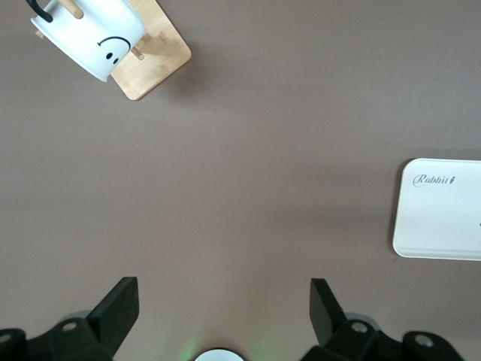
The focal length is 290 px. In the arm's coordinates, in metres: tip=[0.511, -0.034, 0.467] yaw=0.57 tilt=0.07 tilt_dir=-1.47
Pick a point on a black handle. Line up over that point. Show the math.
Black handle: at (46, 18)
Spot straight below the gripper: (245, 179)
Gap right in the image ≈ -0.198 m
Gap up in the image ≈ 0.214 m
Image right, in the arm's axes = (cos(yaw), sin(yaw)) = (cos(0.57), sin(0.57)) = (0.842, 0.540)
Image up, in the arm's axes = (-sin(yaw), cos(yaw)) = (-0.540, 0.842)
Move = gap right × image right + gap up × image up = -0.198 × (0.842, 0.540) + 0.214 × (-0.540, 0.842) = (-0.282, 0.073) m
Goal = tip + move = (0.511, -0.034) + (-0.282, 0.073) = (0.229, 0.039) m
Length of the move = √((-0.282)² + 0.073²) = 0.291 m
Lined up to begin with (within 0.02 m)? 0.291 ≥ 0.02, so no
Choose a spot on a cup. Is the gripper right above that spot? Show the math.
Cup: at (99, 39)
Spot straight below the gripper: (245, 179)
Gap right in the image ≈ -0.153 m
Gap up in the image ≈ 0.199 m
Image right, in the arm's axes = (cos(yaw), sin(yaw)) = (cos(0.57), sin(0.57)) = (0.842, 0.540)
Image up, in the arm's axes = (-sin(yaw), cos(yaw)) = (-0.540, 0.842)
Move = gap right × image right + gap up × image up = -0.153 × (0.842, 0.540) + 0.199 × (-0.540, 0.842) = (-0.236, 0.085) m
Goal = tip + move = (0.511, -0.034) + (-0.236, 0.085) = (0.275, 0.051) m
Length of the move = √((-0.236)² + 0.085²) = 0.251 m
Lined up (within 0.02 m)? 0.251 ≥ 0.02, so no
